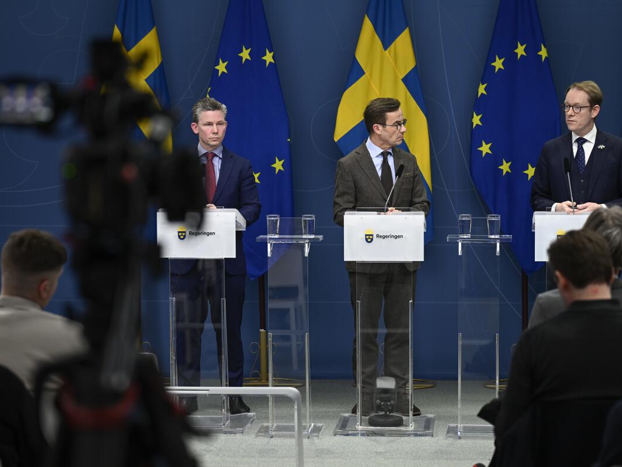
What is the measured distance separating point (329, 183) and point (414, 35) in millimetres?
1389

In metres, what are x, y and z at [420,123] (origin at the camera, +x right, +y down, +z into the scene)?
(0.86, -0.86, 13.99)

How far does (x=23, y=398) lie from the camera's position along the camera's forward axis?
15.0ft

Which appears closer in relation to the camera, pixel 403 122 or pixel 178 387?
pixel 178 387

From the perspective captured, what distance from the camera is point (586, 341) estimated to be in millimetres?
5205

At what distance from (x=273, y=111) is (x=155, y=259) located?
11086 millimetres

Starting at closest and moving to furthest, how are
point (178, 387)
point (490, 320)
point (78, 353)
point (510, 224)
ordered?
1. point (78, 353)
2. point (178, 387)
3. point (490, 320)
4. point (510, 224)

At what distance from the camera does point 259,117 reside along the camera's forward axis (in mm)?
14175

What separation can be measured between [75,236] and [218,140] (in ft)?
28.3

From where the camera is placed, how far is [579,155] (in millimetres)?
11738

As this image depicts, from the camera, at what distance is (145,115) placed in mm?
3256

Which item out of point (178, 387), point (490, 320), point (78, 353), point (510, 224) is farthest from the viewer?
point (510, 224)

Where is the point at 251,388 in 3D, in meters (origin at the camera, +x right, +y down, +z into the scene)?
(-0.25, 0.65, 7.46)

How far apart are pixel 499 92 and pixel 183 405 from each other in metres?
4.31

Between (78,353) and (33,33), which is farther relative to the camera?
(33,33)

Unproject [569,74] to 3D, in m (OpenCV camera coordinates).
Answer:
(2.06, -1.27, 14.20)

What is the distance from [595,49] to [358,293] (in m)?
4.32

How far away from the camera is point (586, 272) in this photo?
5.37 meters

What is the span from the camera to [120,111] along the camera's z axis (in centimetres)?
317

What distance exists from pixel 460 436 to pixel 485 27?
4595 millimetres

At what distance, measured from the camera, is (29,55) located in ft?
48.9

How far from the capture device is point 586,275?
537cm

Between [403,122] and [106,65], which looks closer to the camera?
[106,65]
